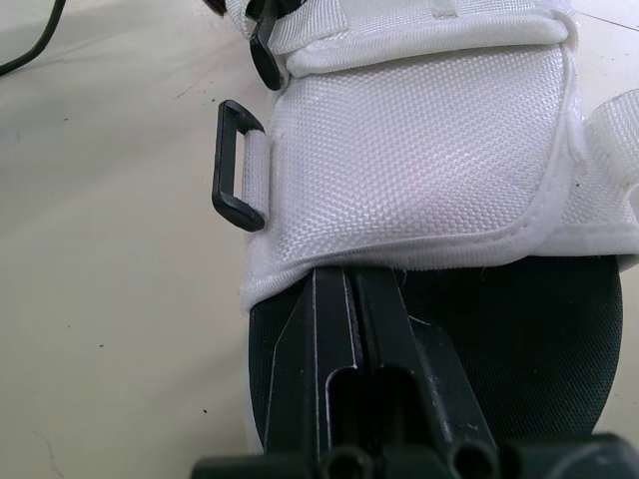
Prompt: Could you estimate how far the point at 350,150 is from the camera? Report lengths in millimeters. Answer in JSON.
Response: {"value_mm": 93}

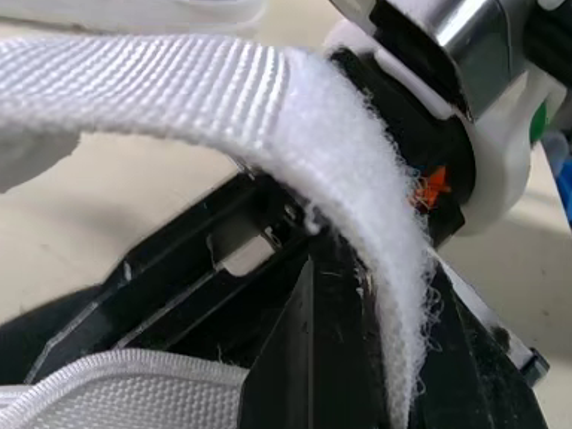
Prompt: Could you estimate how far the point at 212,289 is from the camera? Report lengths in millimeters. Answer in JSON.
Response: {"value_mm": 117}

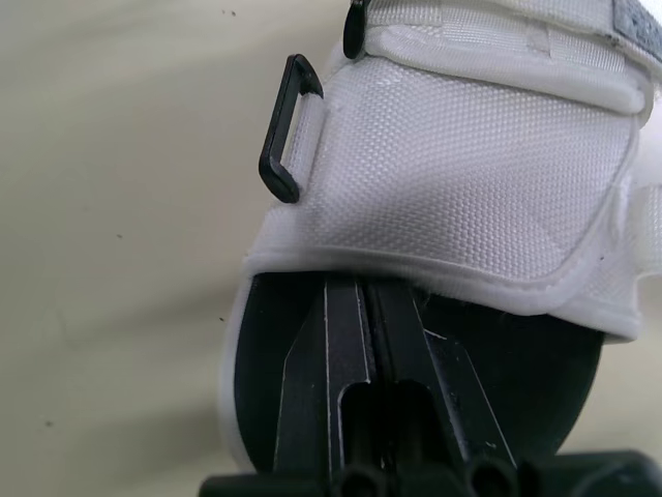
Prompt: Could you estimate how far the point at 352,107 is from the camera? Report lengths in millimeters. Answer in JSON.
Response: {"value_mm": 95}

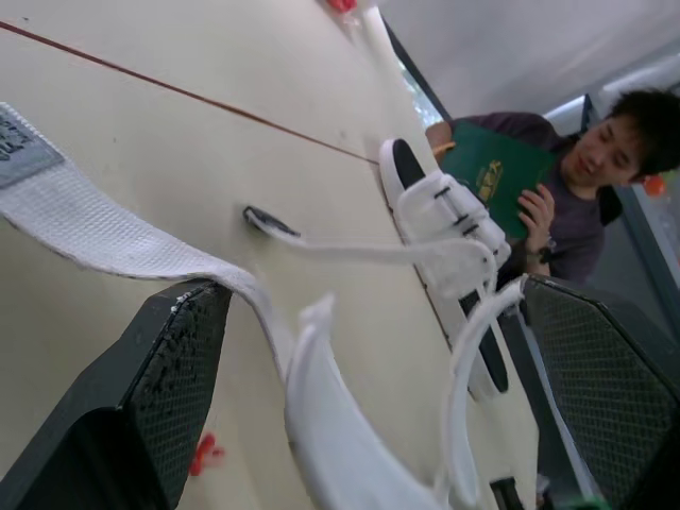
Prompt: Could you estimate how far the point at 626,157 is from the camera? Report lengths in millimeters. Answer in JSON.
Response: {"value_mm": 955}

